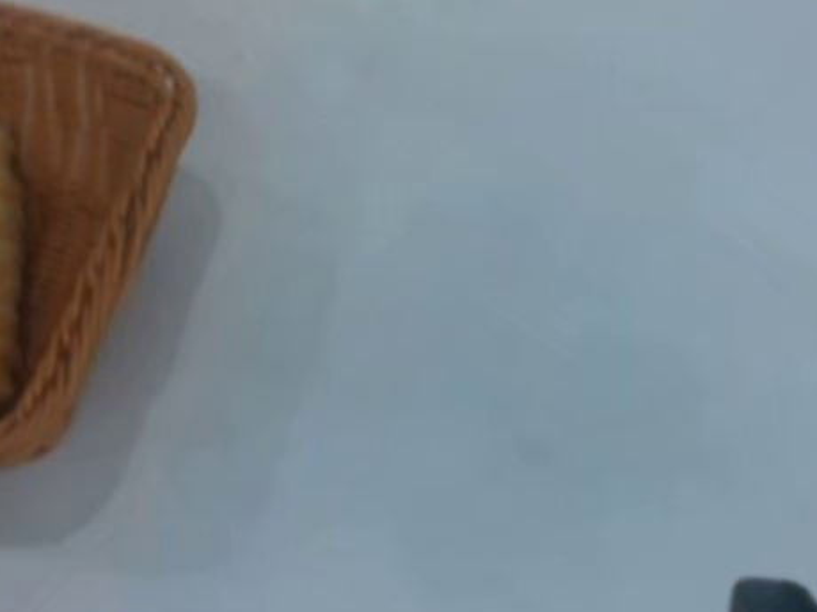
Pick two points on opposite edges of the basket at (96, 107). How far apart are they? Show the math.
Actual size ≈ 18.4 cm
Edge pixels: (47, 16), (47, 451)
Size in the image = 451 − 16 = 435 px
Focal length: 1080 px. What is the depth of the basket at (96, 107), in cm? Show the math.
Depth = focal length × actual size / size in the image = 1080 × 18.4 / 435 = 45.7 cm
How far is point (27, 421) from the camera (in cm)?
38.1
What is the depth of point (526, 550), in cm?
48.7
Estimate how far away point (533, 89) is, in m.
0.596
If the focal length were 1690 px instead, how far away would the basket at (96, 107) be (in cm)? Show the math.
Depth = focal length × actual size / size in the image = 1690 × 18.4 / 435 = 71.5 cm
